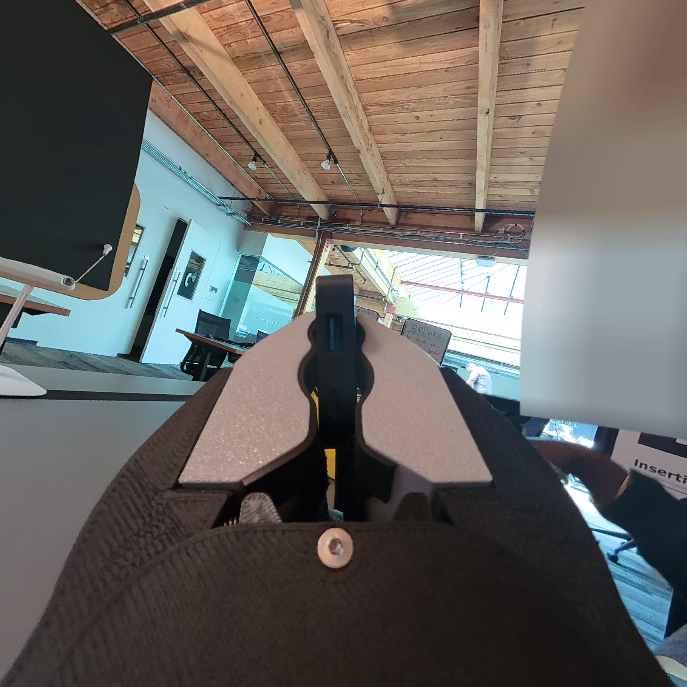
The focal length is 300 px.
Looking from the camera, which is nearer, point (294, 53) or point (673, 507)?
point (673, 507)

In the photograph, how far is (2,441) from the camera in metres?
0.280

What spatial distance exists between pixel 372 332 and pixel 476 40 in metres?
3.230

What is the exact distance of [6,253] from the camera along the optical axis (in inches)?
14.76

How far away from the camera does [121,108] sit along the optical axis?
50.9cm

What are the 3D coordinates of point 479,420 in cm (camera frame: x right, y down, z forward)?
(3.4, 1.9, 7.7)

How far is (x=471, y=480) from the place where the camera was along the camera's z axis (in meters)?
0.064

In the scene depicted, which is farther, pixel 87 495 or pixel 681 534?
pixel 681 534

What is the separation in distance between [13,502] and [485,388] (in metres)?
4.772

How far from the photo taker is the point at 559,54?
2.169 m

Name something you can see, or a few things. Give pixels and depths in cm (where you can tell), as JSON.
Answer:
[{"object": "wooden beamed ceiling", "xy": [329, 94]}, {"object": "grey desk", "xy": [54, 467], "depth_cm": 26.6}, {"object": "whiteboard", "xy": [425, 339]}]

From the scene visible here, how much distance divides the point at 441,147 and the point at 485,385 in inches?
121.86

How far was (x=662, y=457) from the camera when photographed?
0.459 m

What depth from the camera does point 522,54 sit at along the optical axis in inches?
88.05

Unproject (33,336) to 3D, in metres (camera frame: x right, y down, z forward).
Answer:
(-3.749, -0.083, 3.618)

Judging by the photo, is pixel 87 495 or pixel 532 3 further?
pixel 532 3

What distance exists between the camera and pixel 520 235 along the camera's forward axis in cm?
399.7

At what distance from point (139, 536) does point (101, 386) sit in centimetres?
62.0
